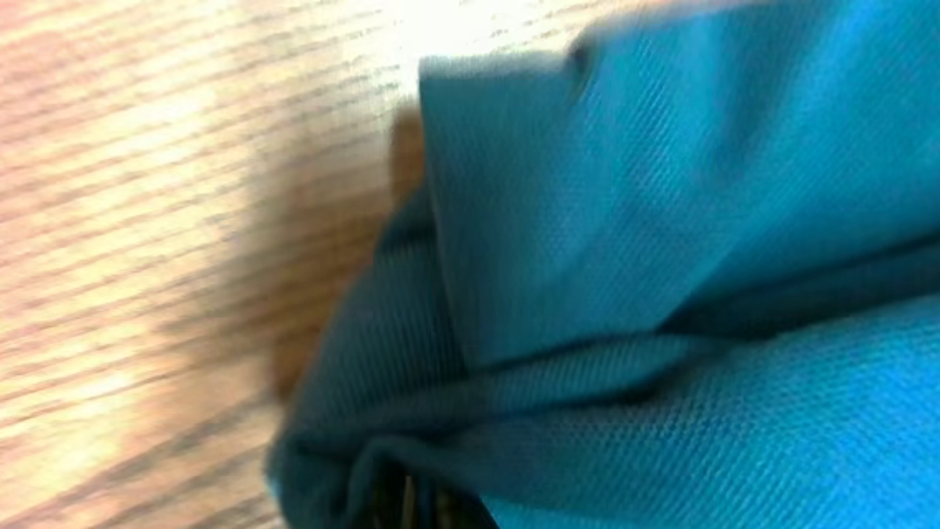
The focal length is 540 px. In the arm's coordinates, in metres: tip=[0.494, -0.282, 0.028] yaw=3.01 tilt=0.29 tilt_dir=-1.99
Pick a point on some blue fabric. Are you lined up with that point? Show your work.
Blue fabric: pixel (600, 354)
Where the gripper would land: (413, 423)
Error right in the image ~ 0.028 m
Error up in the image ~ 0.025 m
Image right, in the arm's axes = (cos(yaw), sin(yaw)) = (cos(3.01), sin(3.01)) = (-0.991, 0.131)
Image up, in the arm's axes = (-sin(yaw), cos(yaw)) = (-0.131, -0.991)
Move = error right * image right + error up * image up = 0.028 * (-0.991, 0.131) + 0.025 * (-0.131, -0.991) = (-0.031, -0.021) m
New position = tip + move = (0.494, -0.282) + (-0.031, -0.021) = (0.463, -0.303) m
Length of the move = sqrt((-0.031)**2 + (-0.021)**2) = 0.037 m
Lined up (within 0.02 m)? 0.037 >= 0.02, so no
